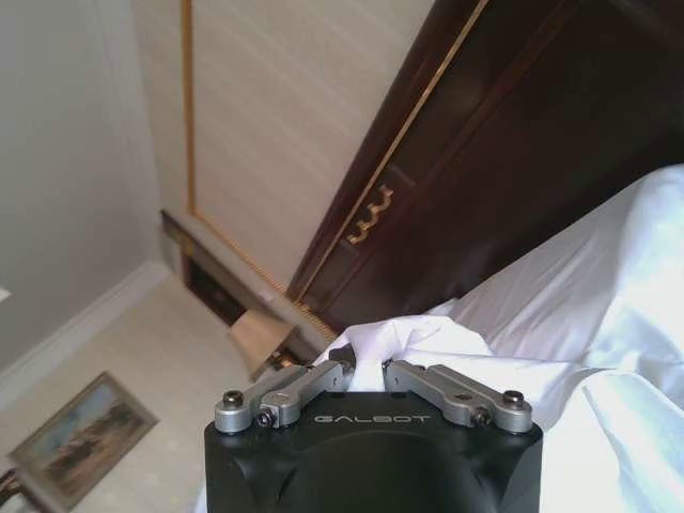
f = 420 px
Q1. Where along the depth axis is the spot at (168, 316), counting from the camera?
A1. Roughly 3992 millimeters.

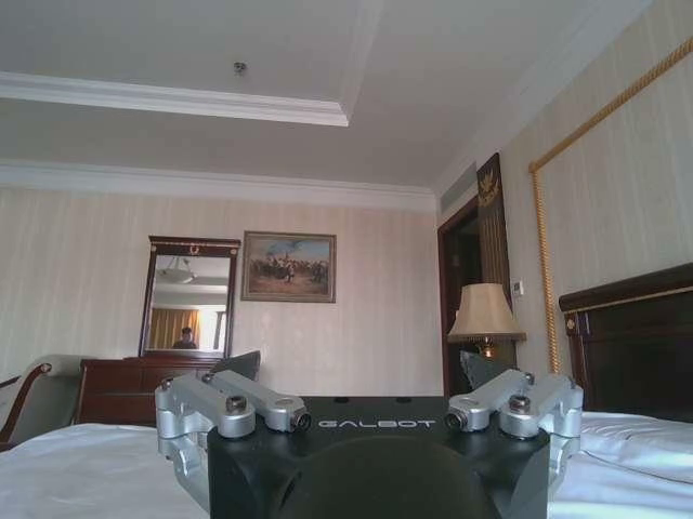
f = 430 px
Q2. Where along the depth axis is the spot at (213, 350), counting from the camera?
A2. Roughly 3332 millimeters.

